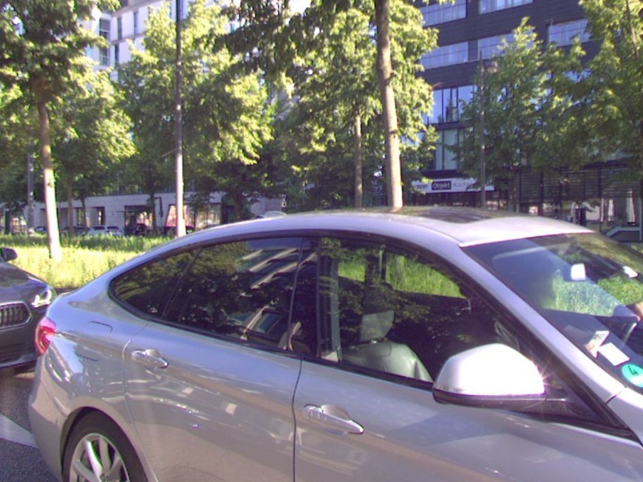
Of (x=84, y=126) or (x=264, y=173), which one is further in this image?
(x=264, y=173)

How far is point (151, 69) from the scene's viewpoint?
31.2 m

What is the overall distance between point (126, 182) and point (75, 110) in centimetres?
1411

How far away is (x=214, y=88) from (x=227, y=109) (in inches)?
39.2

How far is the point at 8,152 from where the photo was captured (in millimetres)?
43615

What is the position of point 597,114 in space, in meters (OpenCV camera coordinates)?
(7.49, -3.32, 18.90)

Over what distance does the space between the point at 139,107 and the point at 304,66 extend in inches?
834

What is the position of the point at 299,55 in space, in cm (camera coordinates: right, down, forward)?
(-34, -282, 1095)

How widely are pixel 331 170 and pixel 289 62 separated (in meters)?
29.0

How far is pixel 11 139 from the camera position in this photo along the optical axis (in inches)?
1796

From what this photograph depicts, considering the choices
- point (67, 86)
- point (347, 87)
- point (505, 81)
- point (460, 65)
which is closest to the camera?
point (67, 86)

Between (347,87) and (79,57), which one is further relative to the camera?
(347,87)

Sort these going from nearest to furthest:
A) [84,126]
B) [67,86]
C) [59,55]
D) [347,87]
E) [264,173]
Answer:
[59,55], [67,86], [347,87], [84,126], [264,173]

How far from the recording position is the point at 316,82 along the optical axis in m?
25.3

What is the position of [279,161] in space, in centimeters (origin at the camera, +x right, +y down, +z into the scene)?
(-237, -437, 4016)

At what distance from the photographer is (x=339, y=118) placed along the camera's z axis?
94.4 ft

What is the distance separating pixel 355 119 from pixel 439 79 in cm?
2845

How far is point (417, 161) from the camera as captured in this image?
38.4 m

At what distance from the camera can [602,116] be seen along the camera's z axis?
18.0 metres

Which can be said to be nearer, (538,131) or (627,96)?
(627,96)

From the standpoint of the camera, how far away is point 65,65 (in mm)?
15930

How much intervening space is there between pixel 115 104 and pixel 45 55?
16865 mm

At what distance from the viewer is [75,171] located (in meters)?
40.6
